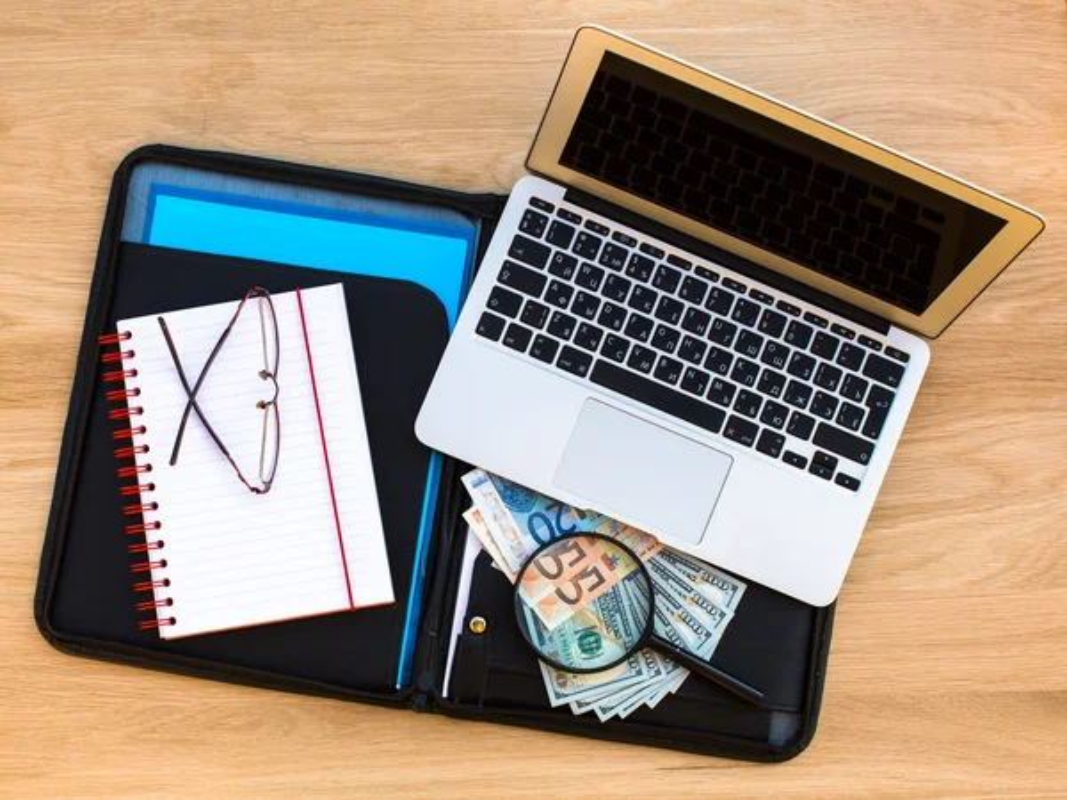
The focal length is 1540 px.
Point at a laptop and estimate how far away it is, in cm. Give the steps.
Location: (710, 315)
Edge pixels: (438, 368), (1041, 230)
Apparent size = √((1041 − 438)² + (368 − 230)²) = 619 px
True size ≈ 40.5 cm
Distance = focal length × true size ÷ apparent size = 1540 × 40.5 ÷ 619 = 100.8 cm
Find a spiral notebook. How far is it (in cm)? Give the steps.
Location: (205, 491)
Edge pixels: (226, 303), (265, 623)
Apparent size = √((265 − 226)² + (623 − 303)²) = 322 px
True size ≈ 20.9 cm
Distance = focal length × true size ÷ apparent size = 1540 × 20.9 ÷ 322 = 100.0 cm
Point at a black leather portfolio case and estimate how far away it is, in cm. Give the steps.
Location: (397, 466)
Edge pixels: (84, 352), (788, 758)
Apparent size = √((788 − 84)² + (758 − 352)²) = 813 px
True size ≈ 53.2 cm
Distance = focal length × true size ÷ apparent size = 1540 × 53.2 ÷ 813 = 100.8 cm
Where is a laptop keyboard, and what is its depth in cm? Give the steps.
Location: (694, 344)
Edge pixels: (502, 265), (882, 422)
Apparent size = √((882 − 502)² + (422 − 265)²) = 411 px
True size ≈ 27.1 cm
Distance = focal length × true size ÷ apparent size = 1540 × 27.1 ÷ 411 = 101.5 cm
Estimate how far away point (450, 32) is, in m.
1.06
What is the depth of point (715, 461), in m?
1.01
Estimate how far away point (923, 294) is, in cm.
99.2
